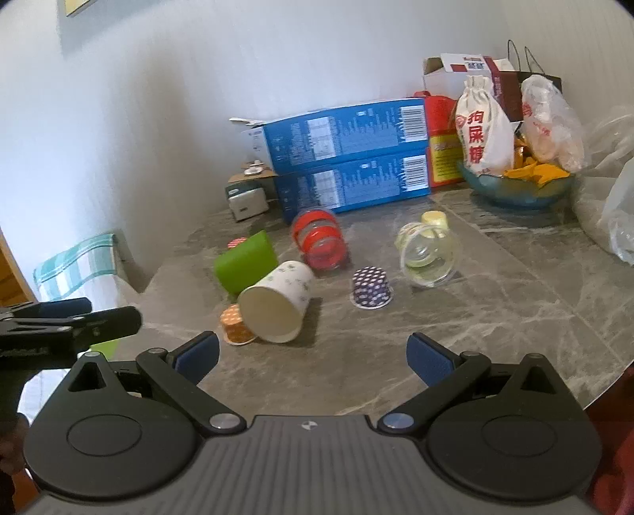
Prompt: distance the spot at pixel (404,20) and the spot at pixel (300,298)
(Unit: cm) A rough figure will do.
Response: 80 cm.

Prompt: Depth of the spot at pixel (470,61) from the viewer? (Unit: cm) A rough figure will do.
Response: 55 cm.

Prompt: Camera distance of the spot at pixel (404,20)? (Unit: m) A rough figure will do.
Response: 0.57 m.

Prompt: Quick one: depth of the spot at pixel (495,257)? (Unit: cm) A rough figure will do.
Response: 34 cm.

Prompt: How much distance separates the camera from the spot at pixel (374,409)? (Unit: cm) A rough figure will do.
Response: 21 cm.

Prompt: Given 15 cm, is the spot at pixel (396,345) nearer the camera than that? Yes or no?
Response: No.

